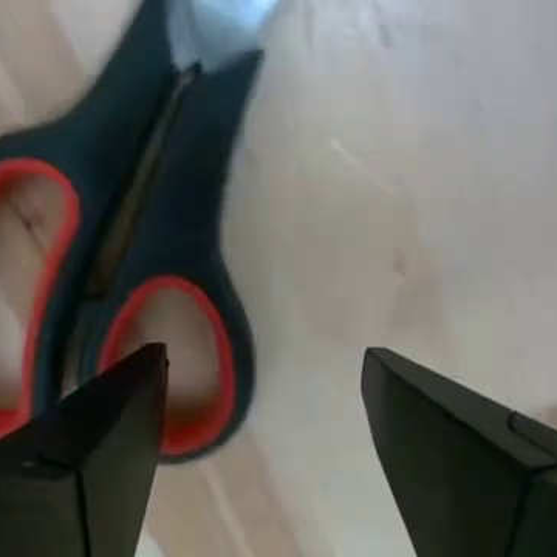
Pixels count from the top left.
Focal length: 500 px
gripper tip distance to the scissors: 59 millimeters
